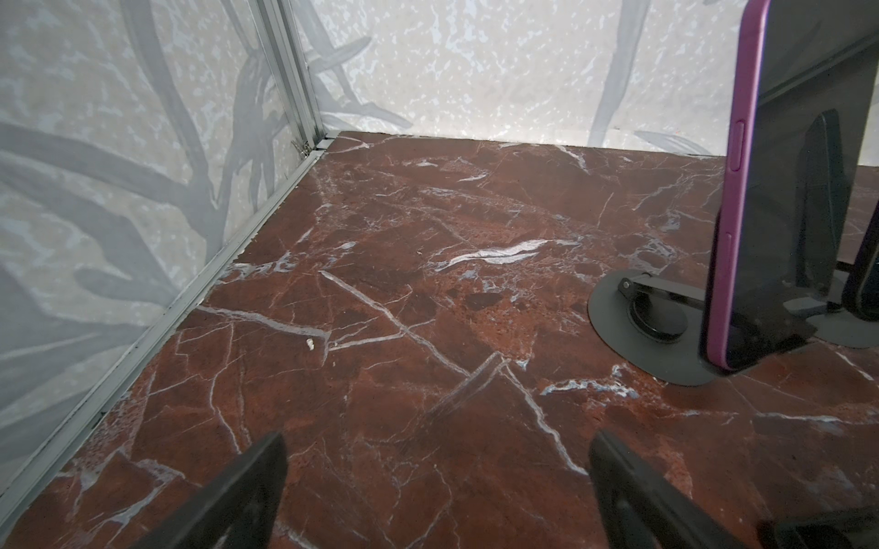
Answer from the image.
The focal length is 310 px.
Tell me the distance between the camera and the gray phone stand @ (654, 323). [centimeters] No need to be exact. The depth is 20 cm.
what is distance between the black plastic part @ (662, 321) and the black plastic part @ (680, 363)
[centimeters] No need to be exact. approx 3 cm
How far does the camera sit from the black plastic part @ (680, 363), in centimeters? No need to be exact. Around 19 cm.
